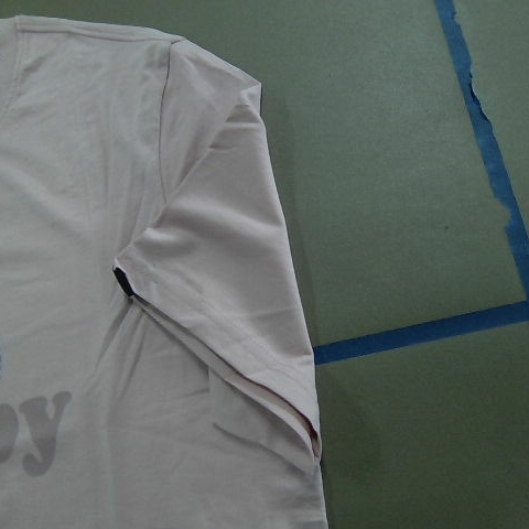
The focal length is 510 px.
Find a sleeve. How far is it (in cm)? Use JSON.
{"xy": [211, 272], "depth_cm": 29.6}
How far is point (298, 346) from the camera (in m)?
0.277
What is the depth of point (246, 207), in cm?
30.1
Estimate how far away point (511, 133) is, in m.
0.283
